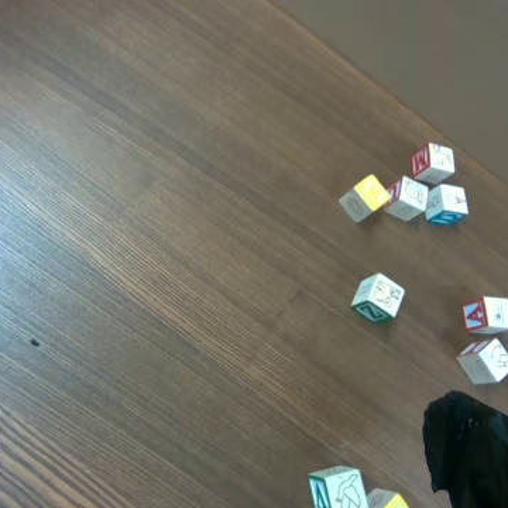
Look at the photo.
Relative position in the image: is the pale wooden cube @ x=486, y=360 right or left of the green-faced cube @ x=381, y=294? right
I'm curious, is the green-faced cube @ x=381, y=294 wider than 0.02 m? yes
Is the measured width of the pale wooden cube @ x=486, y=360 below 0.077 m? yes
